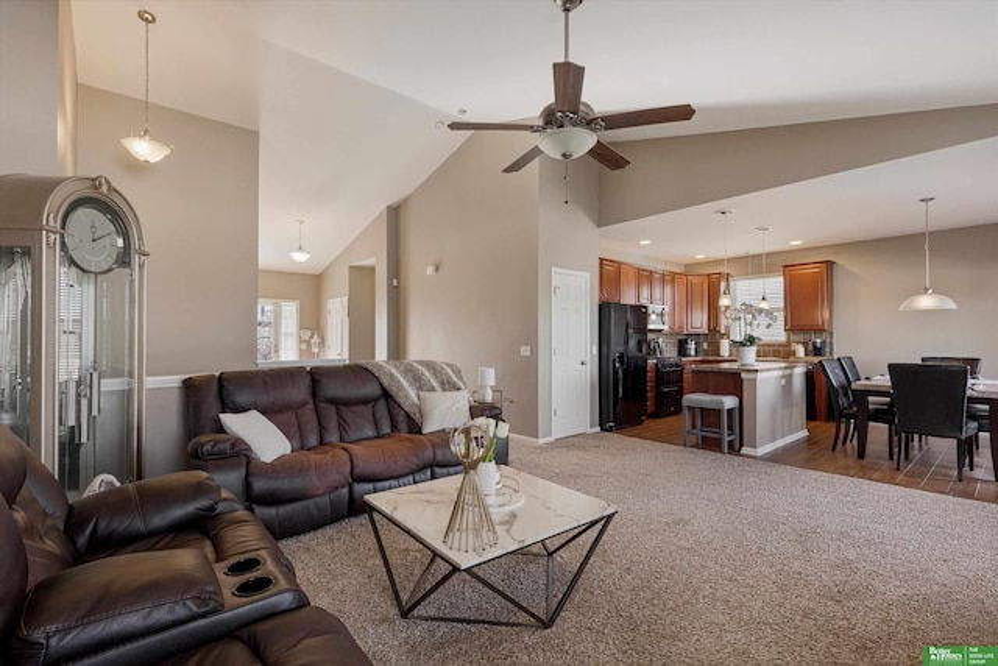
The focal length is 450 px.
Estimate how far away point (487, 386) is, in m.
4.285
